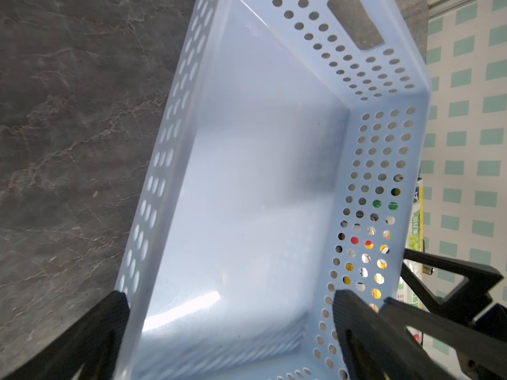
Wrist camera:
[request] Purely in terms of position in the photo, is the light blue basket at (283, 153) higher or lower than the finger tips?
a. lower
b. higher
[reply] b.
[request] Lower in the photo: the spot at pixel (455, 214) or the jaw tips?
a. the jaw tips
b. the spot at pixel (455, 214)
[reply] a.
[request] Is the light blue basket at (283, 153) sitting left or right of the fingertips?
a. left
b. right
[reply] b.
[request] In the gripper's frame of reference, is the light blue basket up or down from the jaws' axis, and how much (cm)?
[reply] up by 1.4 cm
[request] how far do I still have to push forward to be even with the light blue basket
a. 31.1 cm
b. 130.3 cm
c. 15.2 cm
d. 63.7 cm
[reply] c.
